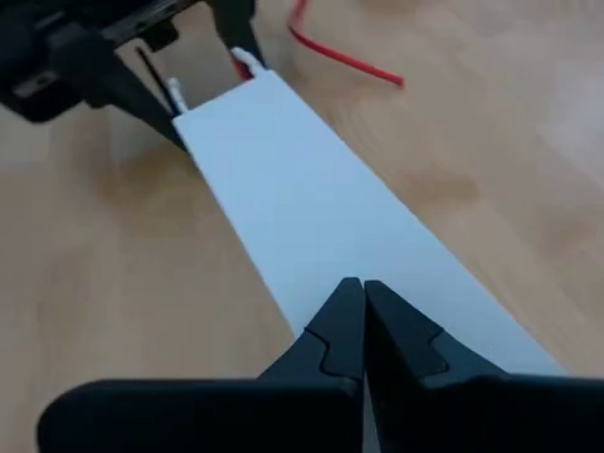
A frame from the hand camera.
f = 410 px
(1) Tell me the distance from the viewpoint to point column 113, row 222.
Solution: About 23.5 centimeters
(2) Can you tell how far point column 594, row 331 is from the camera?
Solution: About 14.1 centimeters
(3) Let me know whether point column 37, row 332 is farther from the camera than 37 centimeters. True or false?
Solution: False
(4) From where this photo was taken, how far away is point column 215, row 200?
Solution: About 22.4 centimeters
